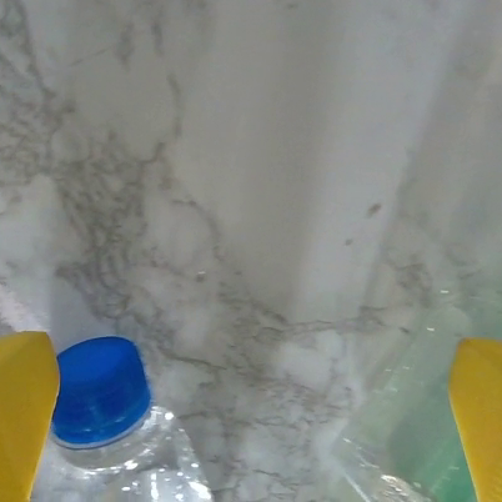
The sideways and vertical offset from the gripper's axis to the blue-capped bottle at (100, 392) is 0.042 meters left and 0.042 meters down.
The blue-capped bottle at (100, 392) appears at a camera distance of 0.137 meters.
